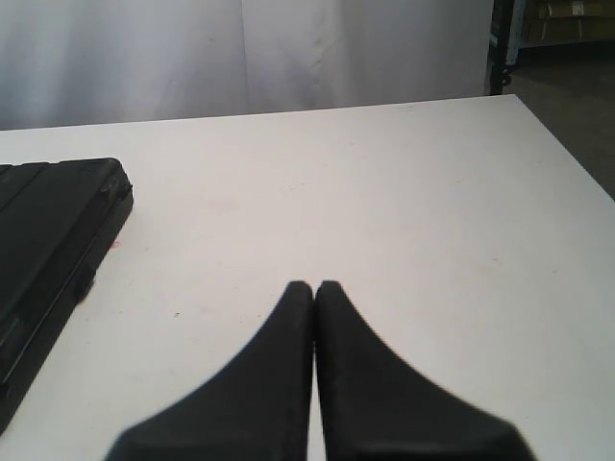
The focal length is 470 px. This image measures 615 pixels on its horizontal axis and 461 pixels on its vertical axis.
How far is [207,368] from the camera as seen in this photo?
0.326 meters

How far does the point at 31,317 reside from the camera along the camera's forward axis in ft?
1.064

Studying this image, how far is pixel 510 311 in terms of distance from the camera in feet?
1.146

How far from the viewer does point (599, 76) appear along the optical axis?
226.0 cm

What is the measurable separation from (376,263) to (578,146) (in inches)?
64.96

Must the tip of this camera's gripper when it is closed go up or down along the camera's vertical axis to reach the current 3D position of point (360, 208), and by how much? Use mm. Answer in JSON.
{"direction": "up", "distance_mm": 36}

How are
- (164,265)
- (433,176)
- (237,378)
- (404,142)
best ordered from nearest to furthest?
(237,378) < (164,265) < (433,176) < (404,142)

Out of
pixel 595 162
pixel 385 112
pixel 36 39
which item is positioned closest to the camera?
pixel 385 112

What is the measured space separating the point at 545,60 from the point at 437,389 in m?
2.834

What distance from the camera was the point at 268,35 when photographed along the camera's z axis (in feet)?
2.454

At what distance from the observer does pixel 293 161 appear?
1.839ft

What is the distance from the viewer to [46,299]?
1.122 ft

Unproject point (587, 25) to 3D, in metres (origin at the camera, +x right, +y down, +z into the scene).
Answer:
(1.427, -0.944, 2.423)

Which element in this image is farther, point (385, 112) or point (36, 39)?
point (36, 39)

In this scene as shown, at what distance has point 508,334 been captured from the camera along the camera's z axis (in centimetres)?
33.2

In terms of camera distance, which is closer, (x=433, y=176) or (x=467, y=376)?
(x=467, y=376)

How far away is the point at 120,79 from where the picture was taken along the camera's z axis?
0.781 metres

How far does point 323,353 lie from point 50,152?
638 millimetres

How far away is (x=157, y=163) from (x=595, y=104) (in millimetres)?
2045

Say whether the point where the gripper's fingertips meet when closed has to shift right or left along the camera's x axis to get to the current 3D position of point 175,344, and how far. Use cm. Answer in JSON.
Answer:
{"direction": "left", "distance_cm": 9.7}

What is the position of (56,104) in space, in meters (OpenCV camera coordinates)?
(-0.419, -0.180, 0.802)

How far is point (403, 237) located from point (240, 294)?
6.06 inches

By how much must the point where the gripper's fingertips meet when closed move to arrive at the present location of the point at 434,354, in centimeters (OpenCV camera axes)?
(8.5, 6.4, 20.2)

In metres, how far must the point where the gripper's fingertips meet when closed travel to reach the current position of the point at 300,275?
0.278

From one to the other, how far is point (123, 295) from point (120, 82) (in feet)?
1.663

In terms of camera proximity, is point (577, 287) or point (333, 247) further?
point (333, 247)

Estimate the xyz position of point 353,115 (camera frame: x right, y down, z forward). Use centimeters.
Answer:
(6.5, -13.3, 65.8)
